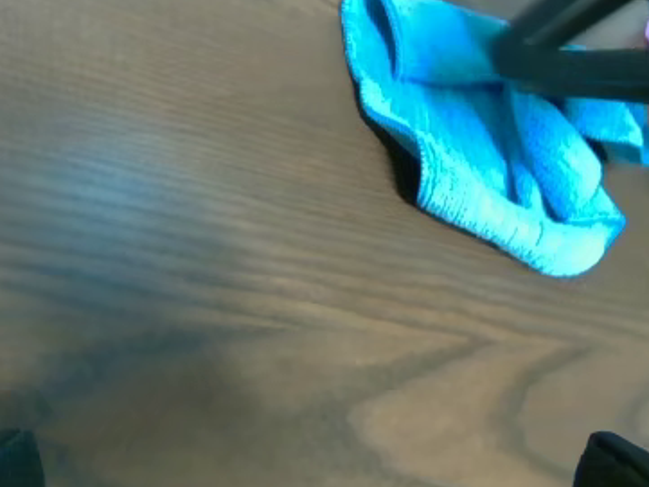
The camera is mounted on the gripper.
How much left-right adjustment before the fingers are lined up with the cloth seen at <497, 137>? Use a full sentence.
Compared with the fingertips, the cloth seen at <497, 137> sits off to the side by 117 mm to the right.
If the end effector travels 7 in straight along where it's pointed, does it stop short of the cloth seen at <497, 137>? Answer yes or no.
yes
